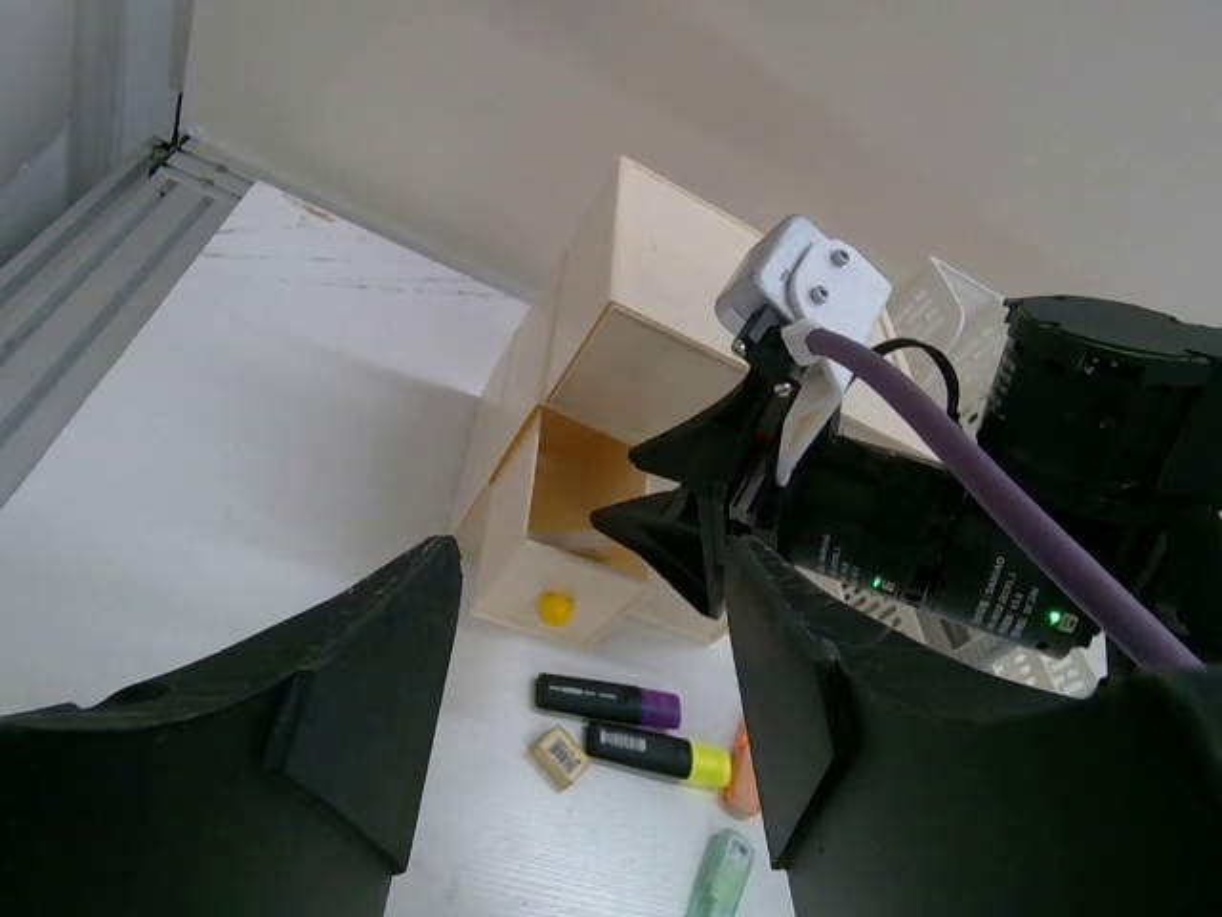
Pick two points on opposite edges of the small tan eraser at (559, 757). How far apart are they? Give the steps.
Real span ~ 3.5 cm
Endpoints: (540, 736), (578, 779)
Span in the image = sqrt((578 - 540)**2 + (779 - 736)**2) = 57 px
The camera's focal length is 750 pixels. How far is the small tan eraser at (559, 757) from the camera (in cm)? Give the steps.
Distance = focal length * real span / span in the image = 750 * 3.5 / 57 = 46.1 cm
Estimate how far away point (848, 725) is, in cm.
6.9
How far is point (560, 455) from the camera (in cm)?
47.6
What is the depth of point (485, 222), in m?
0.726
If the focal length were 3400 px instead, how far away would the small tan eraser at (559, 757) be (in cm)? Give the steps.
Distance = focal length * real span / span in the image = 3400 * 3.5 / 57 = 208.8 cm
